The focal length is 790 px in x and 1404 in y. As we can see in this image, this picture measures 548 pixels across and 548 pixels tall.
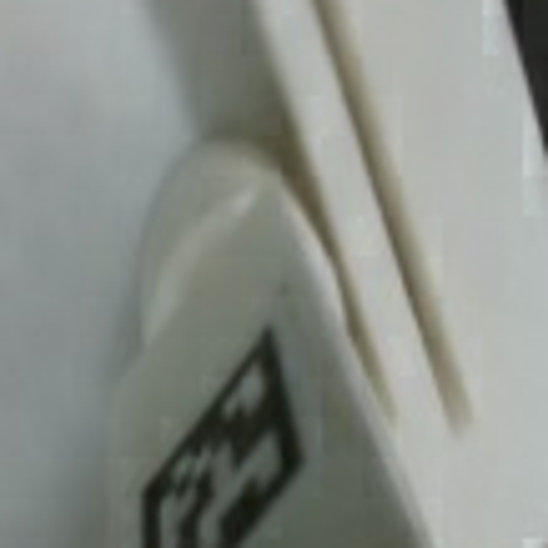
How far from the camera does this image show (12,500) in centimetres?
15.4

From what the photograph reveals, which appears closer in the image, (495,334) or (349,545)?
(349,545)

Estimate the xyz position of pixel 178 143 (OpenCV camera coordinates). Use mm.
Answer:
(-18, -14, 149)

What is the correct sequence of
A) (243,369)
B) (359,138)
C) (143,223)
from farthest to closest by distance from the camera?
(143,223)
(359,138)
(243,369)

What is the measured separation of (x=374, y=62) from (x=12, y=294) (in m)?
0.07

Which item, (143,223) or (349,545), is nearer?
(349,545)

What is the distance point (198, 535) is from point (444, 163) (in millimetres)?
61

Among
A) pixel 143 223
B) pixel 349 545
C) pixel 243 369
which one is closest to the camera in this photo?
pixel 349 545

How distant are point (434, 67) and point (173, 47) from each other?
0.154ft

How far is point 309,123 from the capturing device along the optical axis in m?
0.12

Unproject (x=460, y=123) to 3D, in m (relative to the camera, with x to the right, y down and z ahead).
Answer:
(0.028, -0.013, 0.128)

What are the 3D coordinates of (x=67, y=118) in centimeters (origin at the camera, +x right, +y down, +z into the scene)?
(-3.8, -1.6, 14.4)

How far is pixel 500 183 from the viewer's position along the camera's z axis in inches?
5.16

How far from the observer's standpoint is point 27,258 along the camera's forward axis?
147 mm

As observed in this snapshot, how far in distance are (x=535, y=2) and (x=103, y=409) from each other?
0.09 meters

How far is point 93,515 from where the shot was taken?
157mm

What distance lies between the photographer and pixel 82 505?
0.16m

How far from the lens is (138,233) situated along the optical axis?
150 millimetres

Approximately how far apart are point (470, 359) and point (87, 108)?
2.80 inches

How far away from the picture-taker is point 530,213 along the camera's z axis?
0.437ft

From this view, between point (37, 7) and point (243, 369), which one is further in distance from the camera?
point (37, 7)

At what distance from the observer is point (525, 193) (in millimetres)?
132
